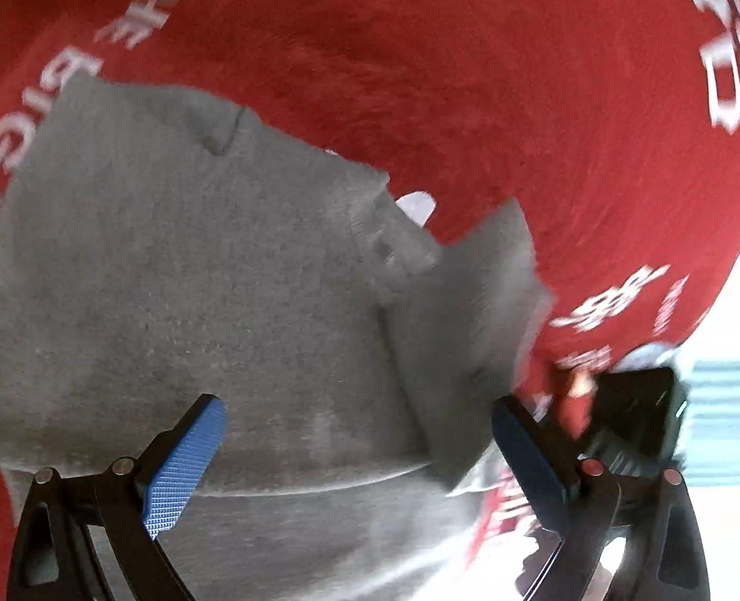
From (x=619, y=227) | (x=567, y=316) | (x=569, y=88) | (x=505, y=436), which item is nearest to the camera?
(x=505, y=436)

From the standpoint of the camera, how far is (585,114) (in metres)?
0.173

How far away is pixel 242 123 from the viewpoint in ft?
0.497

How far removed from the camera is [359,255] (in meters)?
0.231

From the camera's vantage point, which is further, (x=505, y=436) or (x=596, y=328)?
(x=596, y=328)

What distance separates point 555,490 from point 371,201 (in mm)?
218

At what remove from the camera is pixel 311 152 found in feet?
0.630

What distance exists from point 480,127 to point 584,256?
22.7 centimetres

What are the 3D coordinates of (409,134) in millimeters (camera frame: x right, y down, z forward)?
(33, -132, 237)

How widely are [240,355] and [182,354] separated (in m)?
0.032

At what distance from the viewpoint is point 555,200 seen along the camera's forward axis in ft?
0.863

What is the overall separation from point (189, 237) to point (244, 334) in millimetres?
56

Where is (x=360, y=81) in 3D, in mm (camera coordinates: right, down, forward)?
(-5, -153, 193)

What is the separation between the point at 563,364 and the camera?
77.7 cm

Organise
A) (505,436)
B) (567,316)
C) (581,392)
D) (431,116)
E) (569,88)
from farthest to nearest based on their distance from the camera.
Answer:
(581,392), (567,316), (431,116), (569,88), (505,436)

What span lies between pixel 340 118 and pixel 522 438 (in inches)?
8.68

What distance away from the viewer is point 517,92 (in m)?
0.173

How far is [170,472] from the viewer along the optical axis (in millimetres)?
68

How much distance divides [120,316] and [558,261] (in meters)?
0.415

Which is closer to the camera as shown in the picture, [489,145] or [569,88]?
[569,88]

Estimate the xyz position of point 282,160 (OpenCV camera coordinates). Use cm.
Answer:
(-5.1, -8.3, 17.6)

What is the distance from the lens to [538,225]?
0.301m

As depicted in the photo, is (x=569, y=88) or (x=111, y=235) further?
(x=569, y=88)
